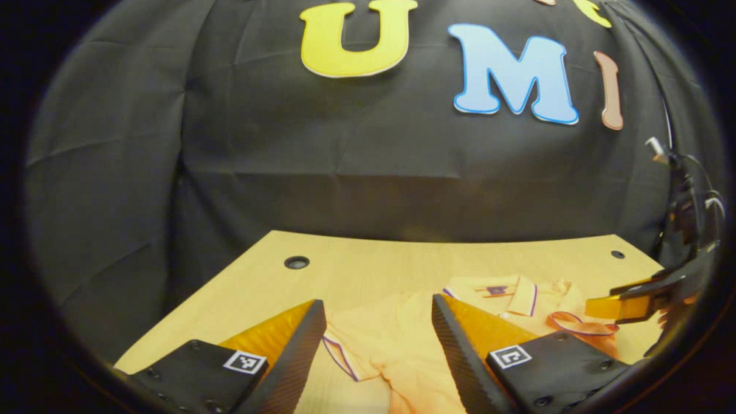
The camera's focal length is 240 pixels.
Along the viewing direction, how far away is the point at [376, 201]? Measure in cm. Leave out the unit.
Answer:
48.0
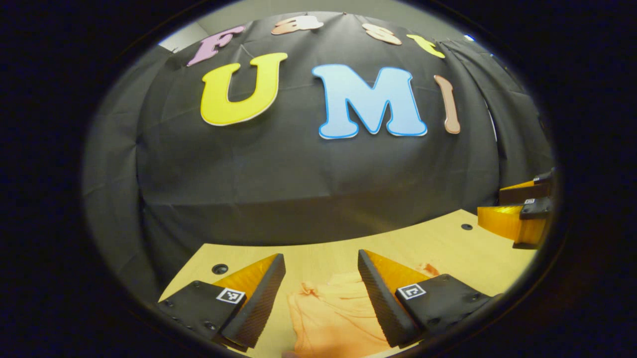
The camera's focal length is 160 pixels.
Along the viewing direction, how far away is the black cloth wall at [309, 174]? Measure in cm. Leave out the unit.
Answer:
45.1
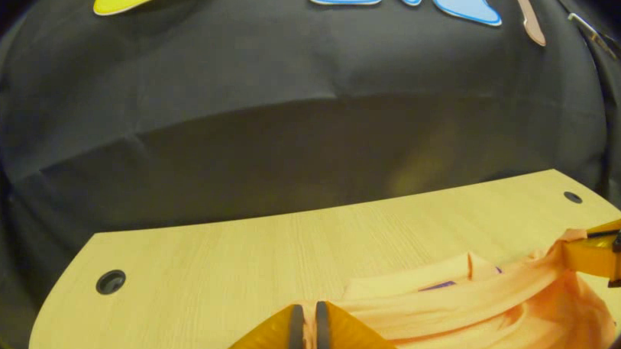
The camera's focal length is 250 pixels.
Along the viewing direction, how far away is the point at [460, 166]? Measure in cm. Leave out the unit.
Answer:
38.9
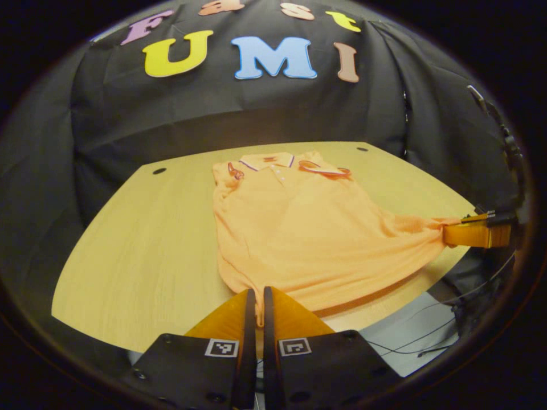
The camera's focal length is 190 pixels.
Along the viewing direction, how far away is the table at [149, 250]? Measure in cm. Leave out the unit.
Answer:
25.8
